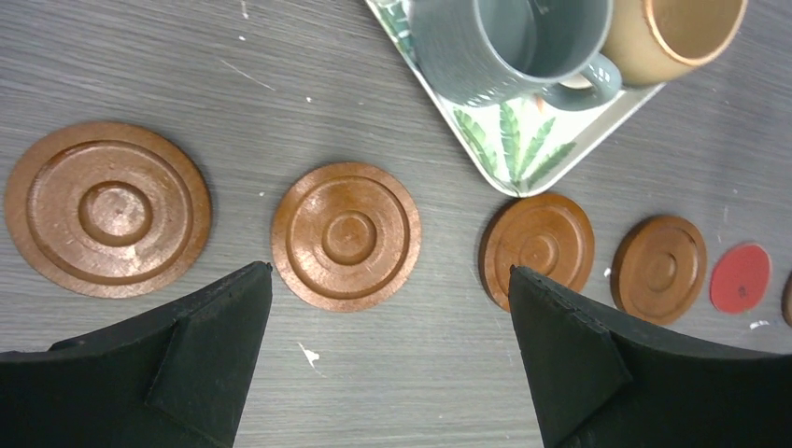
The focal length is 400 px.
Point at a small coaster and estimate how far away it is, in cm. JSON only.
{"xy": [741, 273], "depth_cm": 43.0}
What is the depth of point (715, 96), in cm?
38.4
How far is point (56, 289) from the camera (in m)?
0.251
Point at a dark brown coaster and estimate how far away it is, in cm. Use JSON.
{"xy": [540, 233], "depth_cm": 34.0}
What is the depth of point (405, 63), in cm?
29.4
